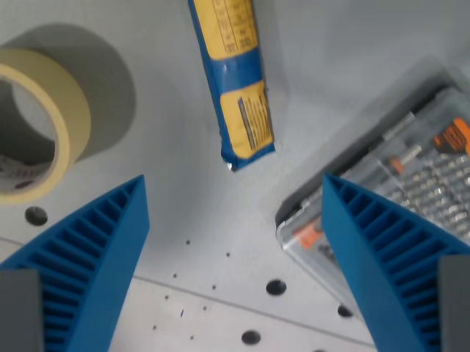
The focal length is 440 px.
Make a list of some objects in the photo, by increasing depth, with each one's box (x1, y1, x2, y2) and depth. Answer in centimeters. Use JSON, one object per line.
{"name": "blue and yellow packet", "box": [189, 0, 275, 171], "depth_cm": 27.6}
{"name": "masking tape roll", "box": [0, 49, 91, 204], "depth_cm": 28.5}
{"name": "clear plastic case", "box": [277, 88, 470, 318], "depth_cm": 32.9}

